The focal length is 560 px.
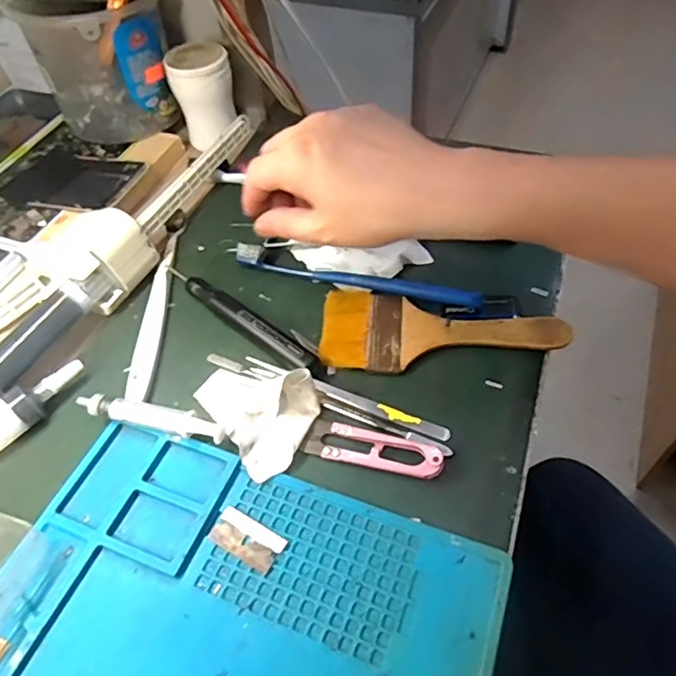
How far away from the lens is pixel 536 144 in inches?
102.37

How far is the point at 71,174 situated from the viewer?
49.2cm

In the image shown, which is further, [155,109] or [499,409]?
[155,109]

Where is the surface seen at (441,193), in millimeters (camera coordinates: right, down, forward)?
(54, -76, 285)

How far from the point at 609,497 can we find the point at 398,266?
0.392 m

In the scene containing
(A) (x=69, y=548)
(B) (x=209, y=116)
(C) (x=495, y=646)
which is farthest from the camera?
(B) (x=209, y=116)

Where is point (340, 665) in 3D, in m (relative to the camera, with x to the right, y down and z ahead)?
(0.002, 0.152, 0.267)

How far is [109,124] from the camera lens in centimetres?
50.4

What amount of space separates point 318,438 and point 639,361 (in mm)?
1034

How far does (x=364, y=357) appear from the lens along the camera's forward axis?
363mm

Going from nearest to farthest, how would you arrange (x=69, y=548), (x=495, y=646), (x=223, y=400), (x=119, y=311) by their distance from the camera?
(x=495, y=646), (x=69, y=548), (x=223, y=400), (x=119, y=311)

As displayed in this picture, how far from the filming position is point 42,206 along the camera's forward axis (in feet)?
1.555

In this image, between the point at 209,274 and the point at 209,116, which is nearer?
the point at 209,274

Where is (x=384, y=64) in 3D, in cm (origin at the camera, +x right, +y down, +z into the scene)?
(9.4, -54.5, 107.7)

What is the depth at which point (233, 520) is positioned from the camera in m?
0.312

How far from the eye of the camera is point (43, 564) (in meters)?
0.306

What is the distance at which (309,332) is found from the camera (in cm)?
39.0

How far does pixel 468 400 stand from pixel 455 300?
0.244 ft

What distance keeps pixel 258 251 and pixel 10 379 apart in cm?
18.0

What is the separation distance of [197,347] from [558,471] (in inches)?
17.49

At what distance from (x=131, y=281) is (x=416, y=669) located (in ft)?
1.011

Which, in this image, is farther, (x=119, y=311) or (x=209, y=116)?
(x=209, y=116)

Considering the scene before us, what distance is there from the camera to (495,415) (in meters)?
0.338
